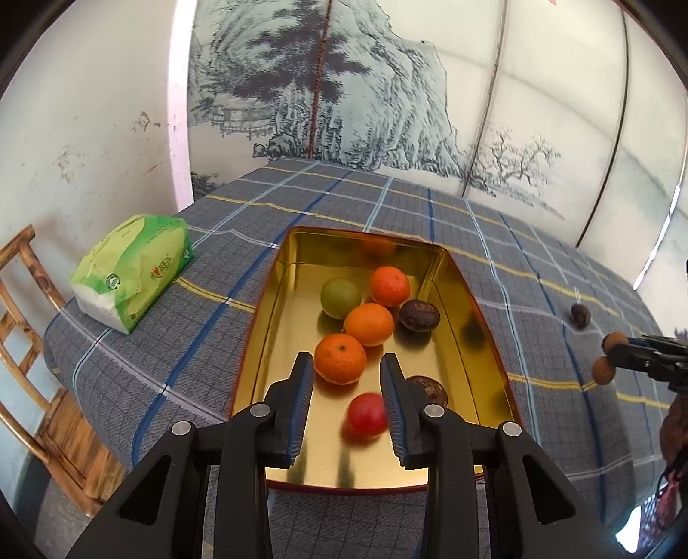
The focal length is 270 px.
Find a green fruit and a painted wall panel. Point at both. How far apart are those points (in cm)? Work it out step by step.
Green fruit: at (339, 296), depth ≈ 22.8 cm
Painted wall panel: at (345, 85), depth ≈ 59.1 cm
Offset across the image ≈ 59.6 cm
Depth offset = 59.1 - 22.8 = 36.3 cm
Straight-line distance = √(offset across the image² + depth offset²) = √(59.6² + 36.3²) = 69.8 cm
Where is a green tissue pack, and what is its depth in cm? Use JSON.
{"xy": [133, 273], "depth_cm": 19.0}
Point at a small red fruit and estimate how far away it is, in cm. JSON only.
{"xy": [366, 415], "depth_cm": 15.3}
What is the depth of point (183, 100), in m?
0.631
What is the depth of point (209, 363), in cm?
18.9
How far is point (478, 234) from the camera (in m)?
0.463
